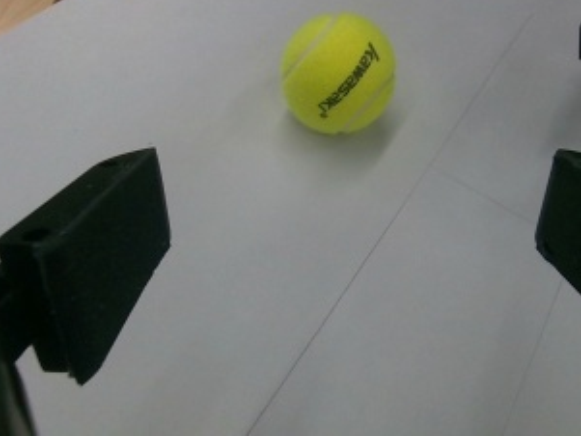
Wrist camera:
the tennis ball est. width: 6.1 centimetres
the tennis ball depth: 21.1 centimetres
